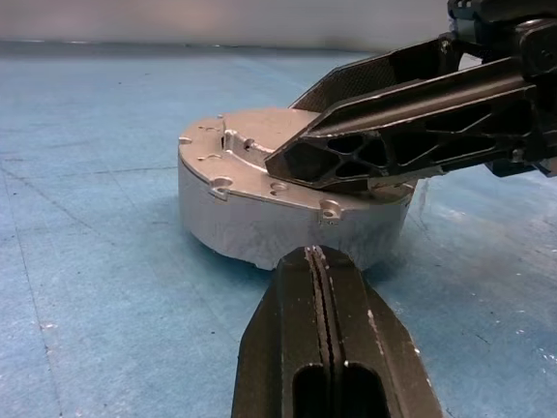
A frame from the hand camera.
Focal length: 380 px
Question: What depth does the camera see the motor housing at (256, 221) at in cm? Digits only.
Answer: 11.9

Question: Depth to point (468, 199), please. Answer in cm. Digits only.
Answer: 21.8

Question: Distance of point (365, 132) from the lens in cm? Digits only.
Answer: 10.4

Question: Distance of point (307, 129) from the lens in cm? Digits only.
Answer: 11.2

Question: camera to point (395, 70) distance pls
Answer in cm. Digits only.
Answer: 15.1

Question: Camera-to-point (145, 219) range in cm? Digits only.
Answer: 16.5

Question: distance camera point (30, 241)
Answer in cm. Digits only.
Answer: 14.2

